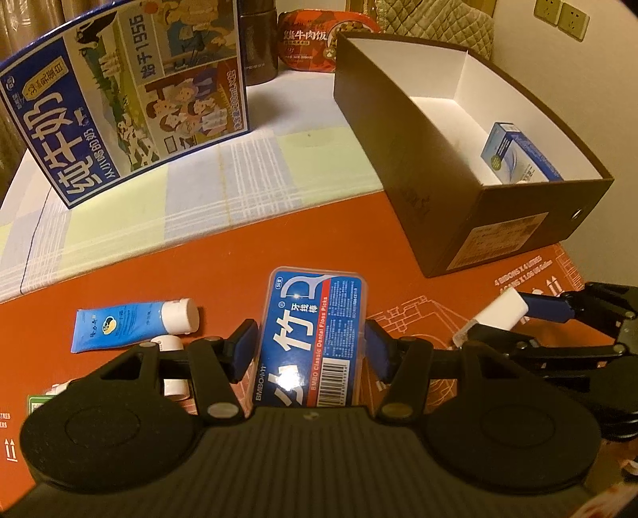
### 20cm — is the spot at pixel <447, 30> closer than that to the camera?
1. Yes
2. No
2

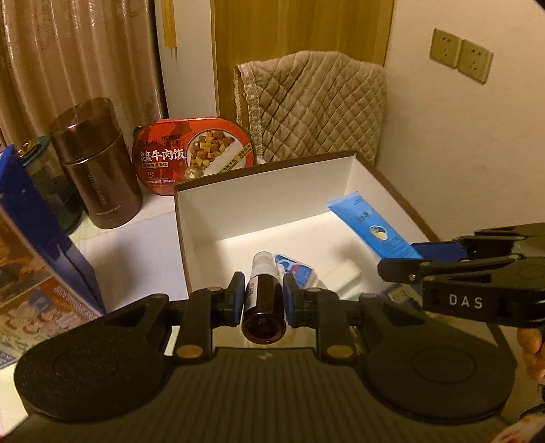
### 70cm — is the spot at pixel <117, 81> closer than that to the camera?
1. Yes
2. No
2

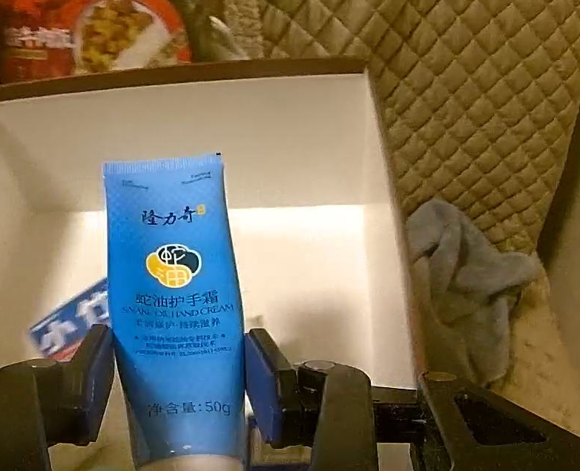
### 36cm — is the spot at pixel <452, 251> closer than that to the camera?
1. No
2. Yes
1

